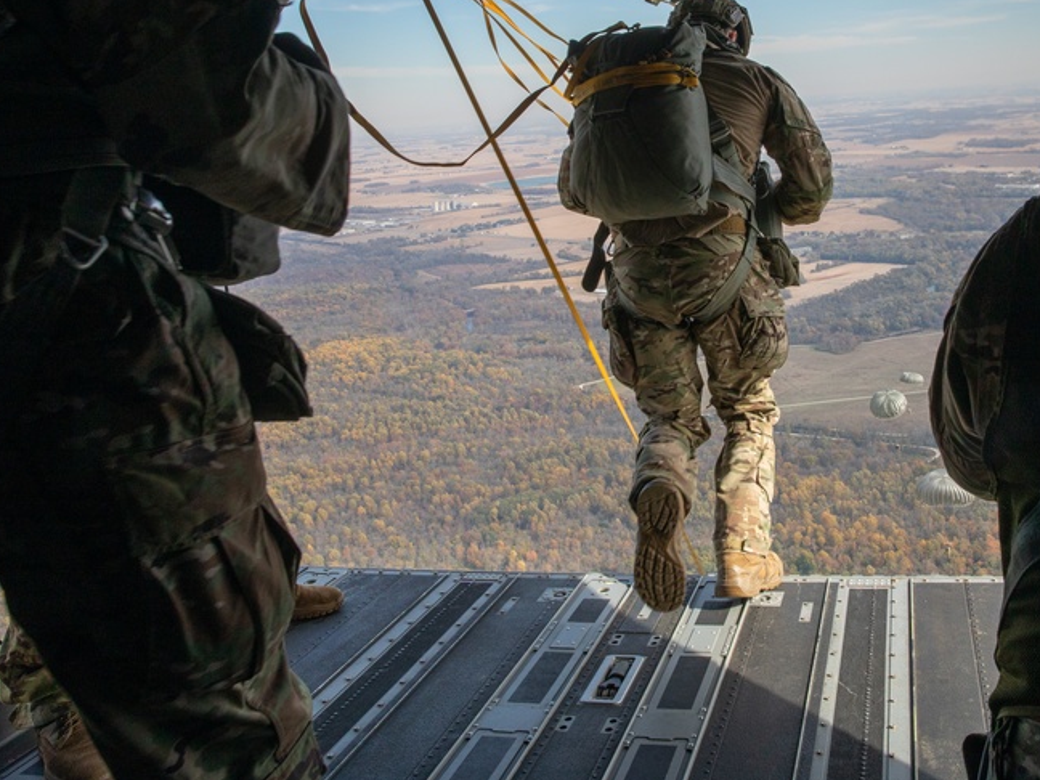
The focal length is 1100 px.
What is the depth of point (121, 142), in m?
1.296
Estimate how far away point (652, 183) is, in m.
2.541
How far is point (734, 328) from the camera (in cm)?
296.0
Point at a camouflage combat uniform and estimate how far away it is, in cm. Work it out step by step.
Pixel: (727, 341)
Edges: (718, 548), (742, 56)
Size in the image = √((742 - 718)² + (548 - 56)²) = 493 px
Physical size ≈ 131.8 cm
Depth = focal length · physical size / size in the image = 1100 · 131.8 / 493 = 294.1 cm
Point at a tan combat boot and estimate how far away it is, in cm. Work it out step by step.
Pixel: (658, 546)
Edges: (658, 480), (662, 612)
Size in the image = √((662 - 658)² + (612 - 480)²) = 132 px
Physical size ≈ 31.7 cm
Depth = focal length · physical size / size in the image = 1100 · 31.7 / 132 = 264.2 cm
